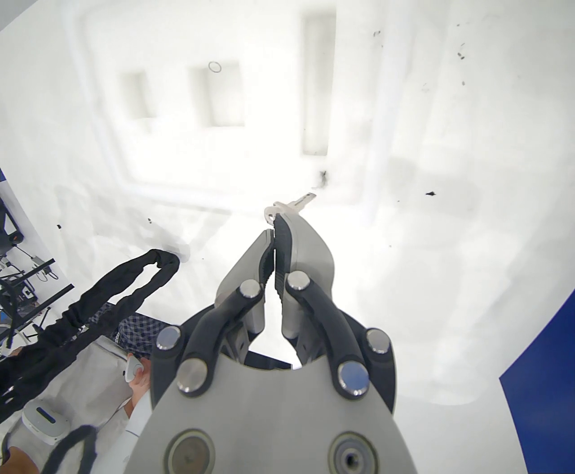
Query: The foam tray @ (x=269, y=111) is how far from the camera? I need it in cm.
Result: Roughly 17 centimeters.
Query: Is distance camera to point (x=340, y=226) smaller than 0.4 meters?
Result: Yes
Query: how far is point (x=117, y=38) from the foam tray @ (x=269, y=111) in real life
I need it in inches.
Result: Straight line: 6 inches.
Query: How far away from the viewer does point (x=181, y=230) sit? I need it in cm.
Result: Point (x=181, y=230) sits about 32 centimeters away.
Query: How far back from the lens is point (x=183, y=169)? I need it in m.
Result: About 0.22 meters from the camera.
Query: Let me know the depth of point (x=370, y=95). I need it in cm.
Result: It's 14 centimeters away.
